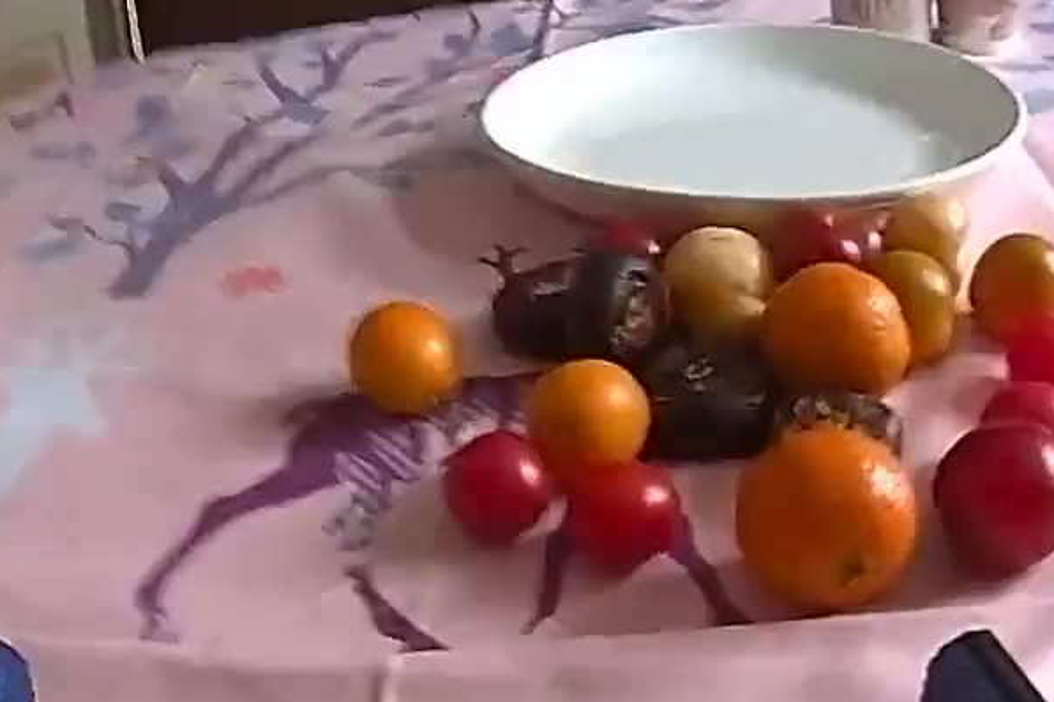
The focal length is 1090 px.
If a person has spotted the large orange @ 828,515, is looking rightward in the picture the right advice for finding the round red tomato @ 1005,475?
Yes
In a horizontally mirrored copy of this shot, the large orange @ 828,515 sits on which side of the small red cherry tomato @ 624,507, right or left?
Left
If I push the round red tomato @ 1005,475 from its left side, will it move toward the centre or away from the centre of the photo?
Away from the centre
